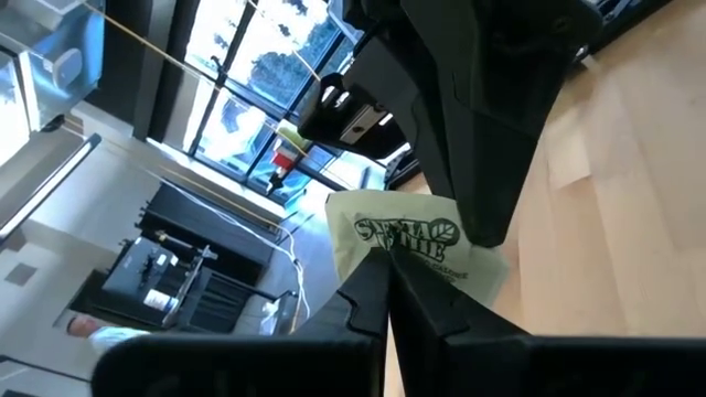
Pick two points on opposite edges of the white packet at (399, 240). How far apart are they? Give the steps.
Physical span ≈ 5.6 cm
Edge pixels: (328, 228), (502, 258)
Span in the image = sqrt((502 - 328)^2 + (258 - 228)^2) = 177 px
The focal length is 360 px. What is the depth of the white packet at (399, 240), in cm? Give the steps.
Distance from the camera = focal length * physical span / span in the image = 360 * 5.6 / 177 = 11.4 cm
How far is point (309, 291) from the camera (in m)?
3.51
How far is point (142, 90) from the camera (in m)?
3.81
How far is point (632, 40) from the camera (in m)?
0.42
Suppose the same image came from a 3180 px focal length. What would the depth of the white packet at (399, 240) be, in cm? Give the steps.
Distance from the camera = focal length * physical span / span in the image = 3180 * 5.6 / 177 = 100.6 cm
